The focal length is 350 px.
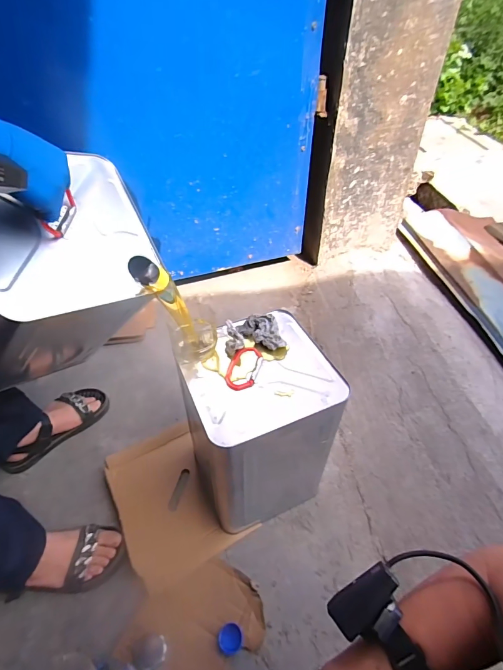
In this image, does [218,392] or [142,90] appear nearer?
[218,392]

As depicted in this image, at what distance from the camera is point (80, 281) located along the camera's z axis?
45.6 cm

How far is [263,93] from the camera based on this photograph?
95.0cm

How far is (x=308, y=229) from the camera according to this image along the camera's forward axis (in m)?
1.322

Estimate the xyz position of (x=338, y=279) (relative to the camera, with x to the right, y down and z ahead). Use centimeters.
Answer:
(31.2, -19.9, 126.6)

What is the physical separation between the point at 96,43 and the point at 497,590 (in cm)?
112.3

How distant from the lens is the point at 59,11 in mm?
720

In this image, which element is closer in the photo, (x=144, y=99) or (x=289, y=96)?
(x=144, y=99)

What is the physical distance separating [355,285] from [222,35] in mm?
781

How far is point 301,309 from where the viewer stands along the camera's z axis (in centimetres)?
123.3

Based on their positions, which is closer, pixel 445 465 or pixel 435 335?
pixel 445 465

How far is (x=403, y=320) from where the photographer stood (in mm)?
1064

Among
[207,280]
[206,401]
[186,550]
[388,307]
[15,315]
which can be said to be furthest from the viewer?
[207,280]

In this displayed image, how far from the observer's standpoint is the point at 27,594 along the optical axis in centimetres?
64.6

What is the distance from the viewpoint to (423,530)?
693mm

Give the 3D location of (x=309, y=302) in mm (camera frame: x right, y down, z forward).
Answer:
(207, -116, 1245)

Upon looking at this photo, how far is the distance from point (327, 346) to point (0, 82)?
40.04 inches

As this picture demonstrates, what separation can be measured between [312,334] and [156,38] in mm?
868

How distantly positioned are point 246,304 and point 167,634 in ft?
2.932

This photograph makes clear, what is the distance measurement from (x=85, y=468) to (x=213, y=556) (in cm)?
36.9

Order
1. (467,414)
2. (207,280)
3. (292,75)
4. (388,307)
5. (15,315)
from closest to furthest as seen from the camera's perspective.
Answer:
(15,315) → (467,414) → (292,75) → (388,307) → (207,280)

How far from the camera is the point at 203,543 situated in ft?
2.266

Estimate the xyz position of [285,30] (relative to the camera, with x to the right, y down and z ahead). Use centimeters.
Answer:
(8.5, -76.1, 87.8)
